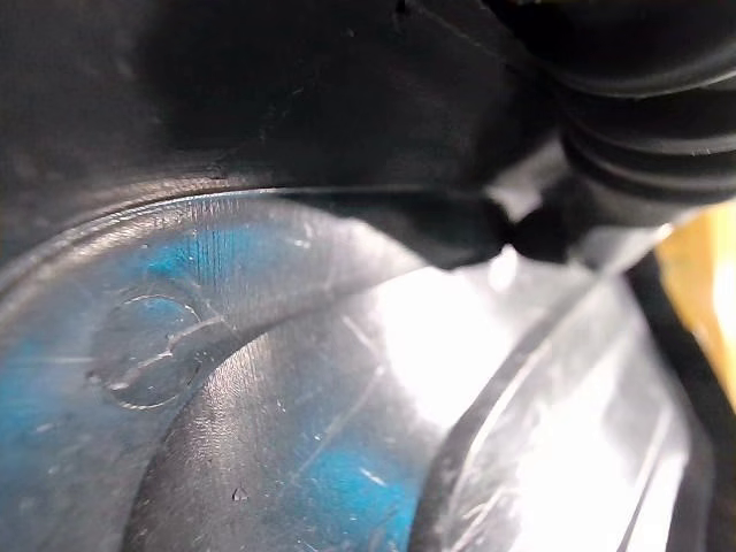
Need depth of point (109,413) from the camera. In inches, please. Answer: 2.7
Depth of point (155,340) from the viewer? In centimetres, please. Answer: 7.2
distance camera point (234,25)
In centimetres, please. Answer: 5.0
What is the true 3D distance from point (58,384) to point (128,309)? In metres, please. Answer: 0.017
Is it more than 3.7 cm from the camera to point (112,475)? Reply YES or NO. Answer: YES.
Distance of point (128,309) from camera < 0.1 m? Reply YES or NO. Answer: YES.
